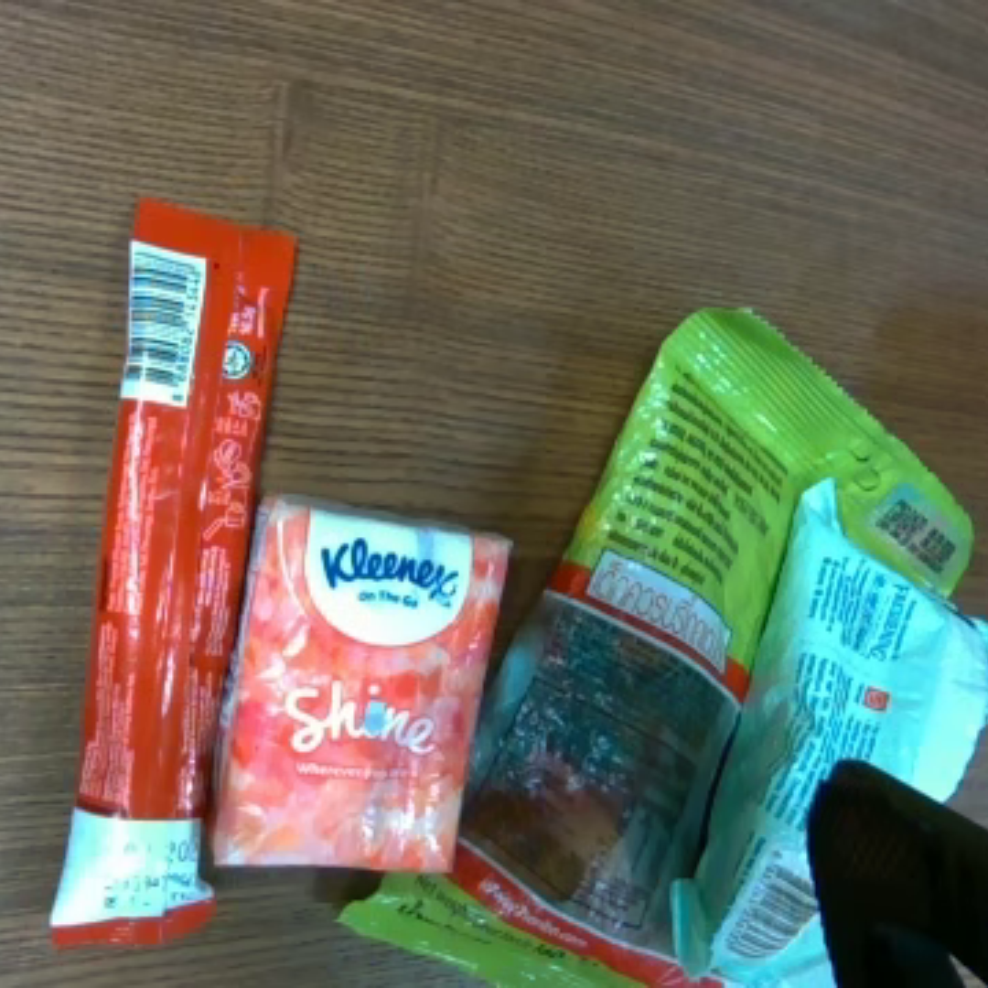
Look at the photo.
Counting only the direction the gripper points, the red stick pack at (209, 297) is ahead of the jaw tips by twelve centimetres.
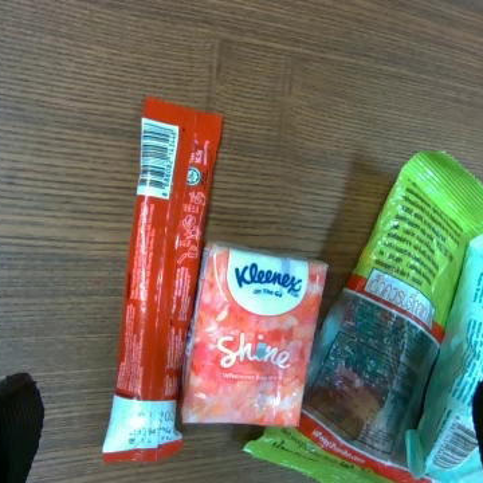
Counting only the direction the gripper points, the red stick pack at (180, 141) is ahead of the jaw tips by twelve centimetres.
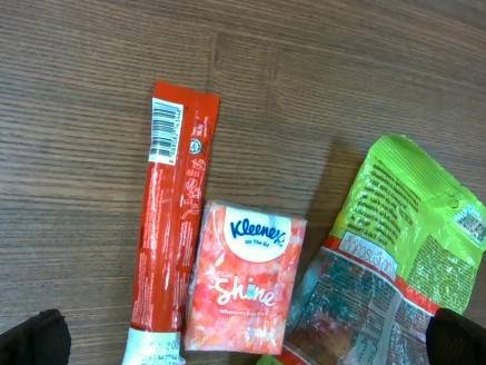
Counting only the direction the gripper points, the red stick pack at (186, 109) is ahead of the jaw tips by twelve centimetres.
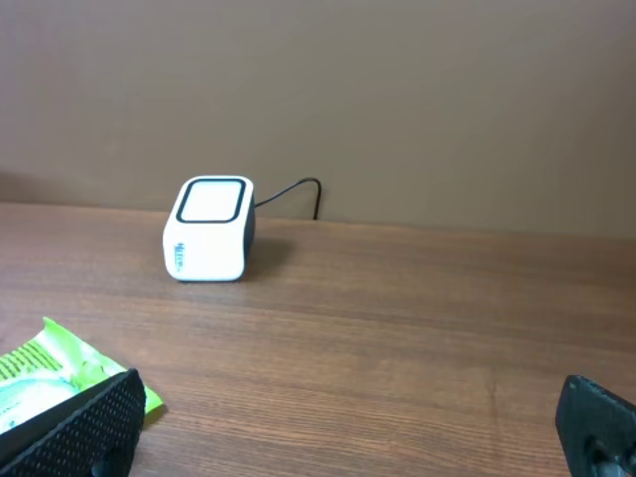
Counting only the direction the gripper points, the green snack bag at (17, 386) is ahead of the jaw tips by fourteen centimetres.
